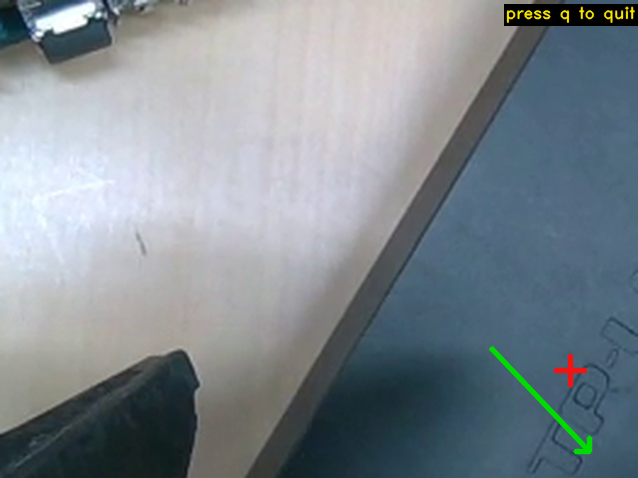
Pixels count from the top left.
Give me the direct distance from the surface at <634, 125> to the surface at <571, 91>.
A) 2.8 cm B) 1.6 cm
B) 1.6 cm
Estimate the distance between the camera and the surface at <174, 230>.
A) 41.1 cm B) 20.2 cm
B) 20.2 cm
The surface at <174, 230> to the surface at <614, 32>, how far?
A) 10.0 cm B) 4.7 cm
A) 10.0 cm
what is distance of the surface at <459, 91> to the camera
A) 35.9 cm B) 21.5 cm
B) 21.5 cm
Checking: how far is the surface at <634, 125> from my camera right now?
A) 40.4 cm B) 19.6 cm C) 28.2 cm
B) 19.6 cm
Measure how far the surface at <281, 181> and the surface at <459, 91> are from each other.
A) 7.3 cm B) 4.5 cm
B) 4.5 cm
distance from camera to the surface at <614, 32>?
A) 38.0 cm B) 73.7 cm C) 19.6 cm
C) 19.6 cm
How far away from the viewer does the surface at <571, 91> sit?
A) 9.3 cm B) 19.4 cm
B) 19.4 cm
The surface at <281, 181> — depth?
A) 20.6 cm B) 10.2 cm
A) 20.6 cm
